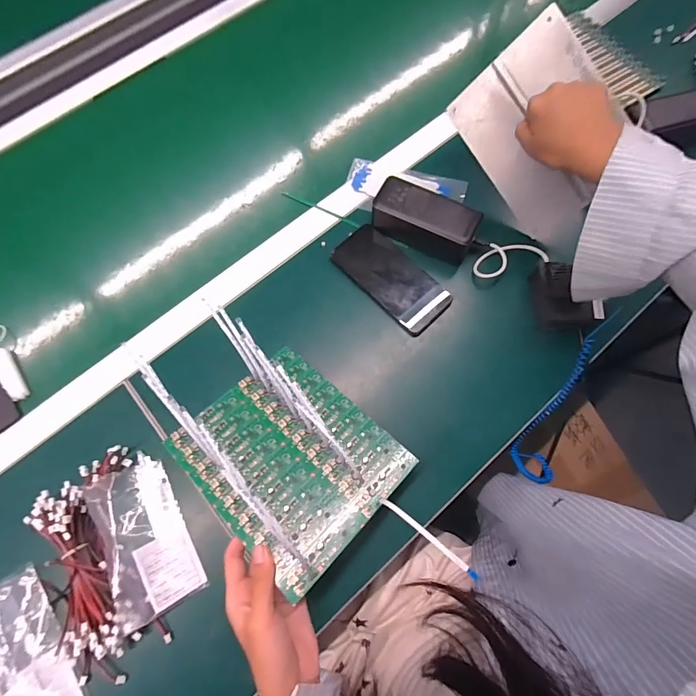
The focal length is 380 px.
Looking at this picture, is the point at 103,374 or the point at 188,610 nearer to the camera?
the point at 188,610

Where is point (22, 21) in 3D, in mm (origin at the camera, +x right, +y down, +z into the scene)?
(-947, -950, 1105)

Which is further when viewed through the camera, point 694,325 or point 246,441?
point 246,441

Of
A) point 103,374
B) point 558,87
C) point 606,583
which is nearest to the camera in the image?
point 606,583

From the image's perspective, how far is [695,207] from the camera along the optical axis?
0.290 metres

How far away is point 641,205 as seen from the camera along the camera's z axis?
1.014 feet

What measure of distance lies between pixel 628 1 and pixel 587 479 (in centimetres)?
79.4

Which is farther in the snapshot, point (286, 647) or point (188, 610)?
point (188, 610)

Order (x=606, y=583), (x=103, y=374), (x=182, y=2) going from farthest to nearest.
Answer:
(x=182, y=2) → (x=103, y=374) → (x=606, y=583)

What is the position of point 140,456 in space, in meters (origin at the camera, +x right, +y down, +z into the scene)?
(-0.232, 0.122, 0.426)

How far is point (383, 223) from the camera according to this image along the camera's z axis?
0.498 metres

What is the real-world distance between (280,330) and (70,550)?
31.9 cm

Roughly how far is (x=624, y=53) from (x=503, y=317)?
45.3cm

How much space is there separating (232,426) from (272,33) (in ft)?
2.891

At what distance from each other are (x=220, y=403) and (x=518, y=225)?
1.408 ft

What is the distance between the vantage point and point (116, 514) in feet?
1.299

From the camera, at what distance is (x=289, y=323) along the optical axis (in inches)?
19.75

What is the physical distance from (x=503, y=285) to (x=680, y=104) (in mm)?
344

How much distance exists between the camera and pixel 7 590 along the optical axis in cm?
37.9

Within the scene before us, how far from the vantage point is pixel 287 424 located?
396mm

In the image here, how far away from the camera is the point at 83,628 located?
1.177 feet

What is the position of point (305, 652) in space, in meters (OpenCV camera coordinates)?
(-0.034, 0.248, 0.309)

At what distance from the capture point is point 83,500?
1.301ft
